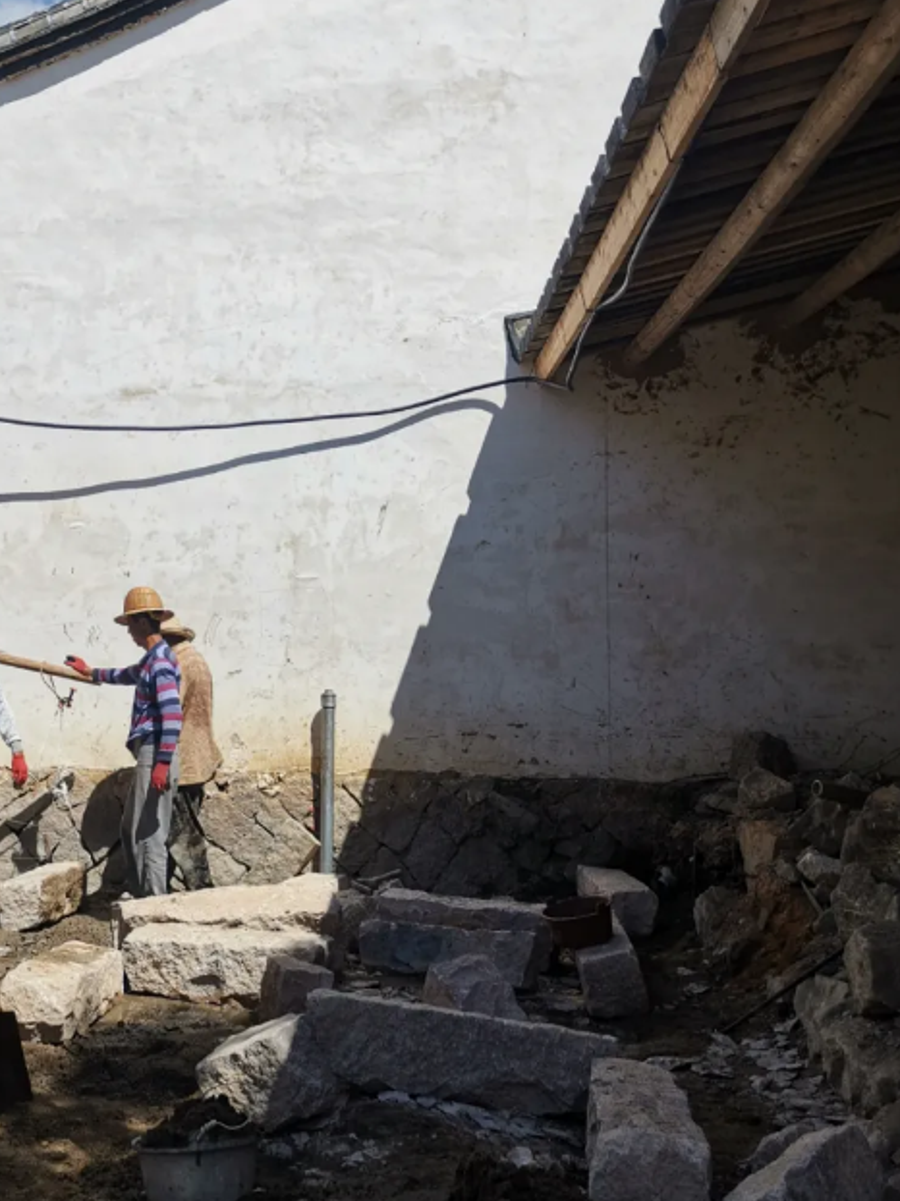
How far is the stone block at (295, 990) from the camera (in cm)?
546.9
